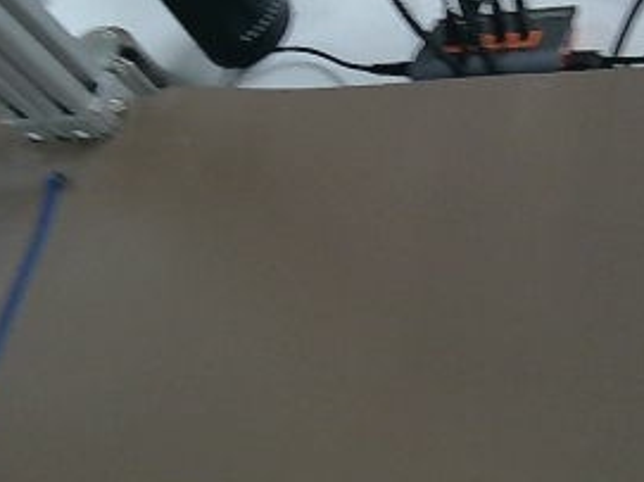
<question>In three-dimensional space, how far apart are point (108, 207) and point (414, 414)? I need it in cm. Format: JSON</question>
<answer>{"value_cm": 20.1}</answer>
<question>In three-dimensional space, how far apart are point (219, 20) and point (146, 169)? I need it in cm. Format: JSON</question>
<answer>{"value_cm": 11.6}</answer>
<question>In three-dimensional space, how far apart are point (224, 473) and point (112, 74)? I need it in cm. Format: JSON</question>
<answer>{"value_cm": 23.1}</answer>
